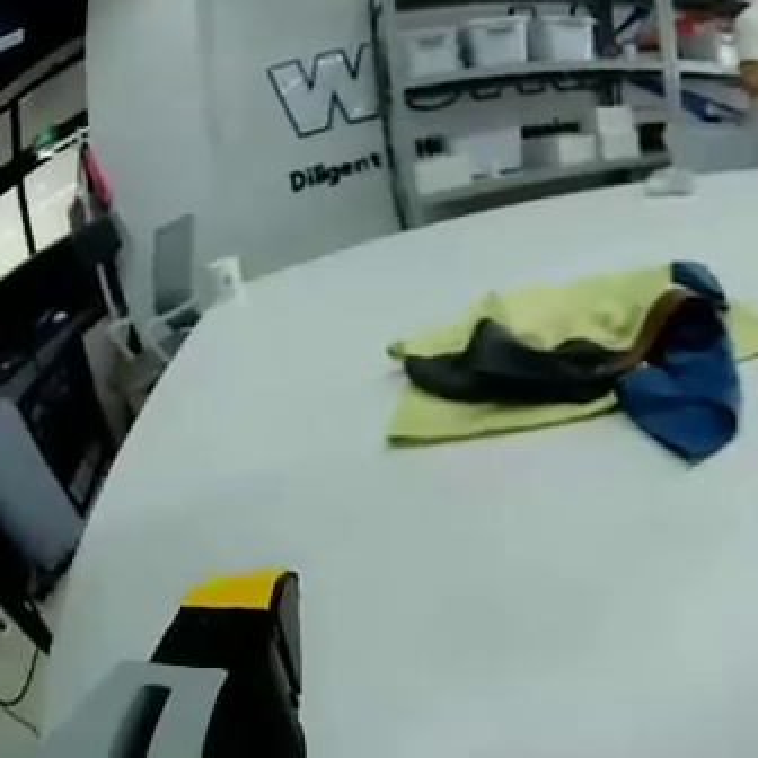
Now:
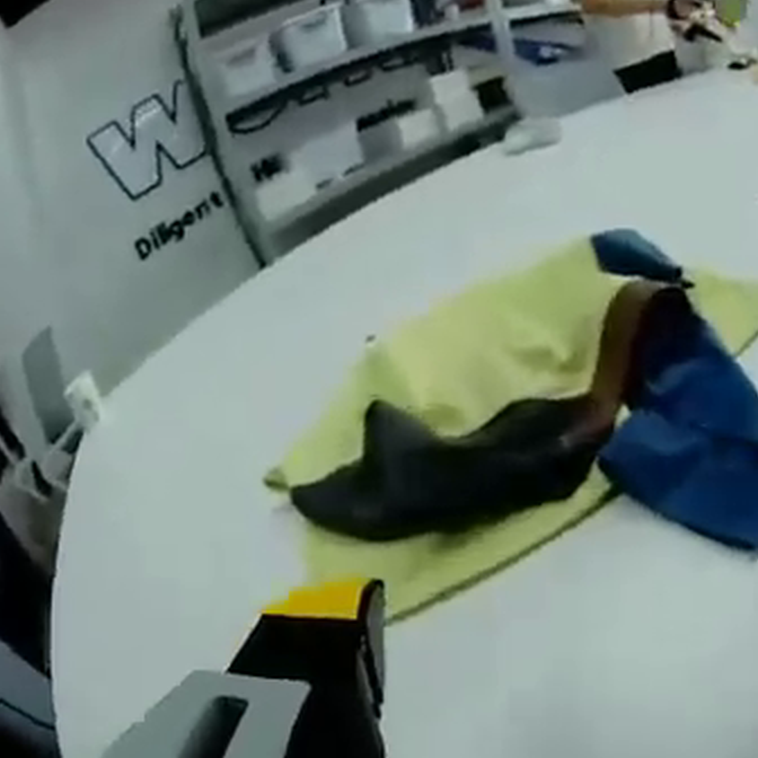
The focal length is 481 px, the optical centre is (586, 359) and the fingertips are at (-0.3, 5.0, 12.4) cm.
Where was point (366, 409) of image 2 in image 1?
[477, 323]
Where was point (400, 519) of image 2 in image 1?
[478, 387]
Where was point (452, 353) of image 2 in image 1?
[548, 307]
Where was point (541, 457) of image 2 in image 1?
[582, 373]
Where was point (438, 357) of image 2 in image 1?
[539, 307]
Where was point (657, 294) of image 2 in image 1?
[687, 300]
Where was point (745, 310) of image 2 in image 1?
out of view
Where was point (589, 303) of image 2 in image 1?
[645, 296]
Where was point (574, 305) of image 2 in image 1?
[636, 296]
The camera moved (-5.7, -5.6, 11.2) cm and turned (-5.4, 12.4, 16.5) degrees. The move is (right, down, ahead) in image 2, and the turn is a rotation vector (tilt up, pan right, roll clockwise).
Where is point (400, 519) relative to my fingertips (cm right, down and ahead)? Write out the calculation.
Match in image 1: (478, 387)
Lens distortion: too large to triangulate
Depth ≈ 21.3 cm
Right of the camera ≈ -9.1 cm
Down from the camera ≈ 7.8 cm
Offset = (right, down, depth) - fingertips = (-9.1, 7.8, 21.3) - (-0.3, 5.0, 12.4) = (-8.8, 2.8, 8.9) cm
Would closing now pinch that exact spot? no
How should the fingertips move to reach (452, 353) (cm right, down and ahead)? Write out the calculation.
Match in image 1: (548, 307)
Lens distortion: small
Without the rotation = (548, 307) rotated by (5.4, -12.4, -16.5) degrees = (419, 287)
Disparity in y = 287 - 353 = -66 px
Pixels from centre = 287 - 359 = -72 px
Depth = (focal length · move down - pixels from centre · move ahead) / disparity = (481 · (-5.6) - (-72) · 11.2) / (-66) = (-2693.6 - (-806.4)) / (-66) = -1887.2 / (-66) = 28.6 cm
Right of the camera ≈ -8.2 cm
Down from the camera ≈ -0.4 cm
Offset = (right, down, depth) - fingertips = (-8.2, -0.4, 28.6) - (-0.3, 5.0, 12.4) = (-7.9, -5.4, 16.2) cm
Would closing now pinch that exact spot? no
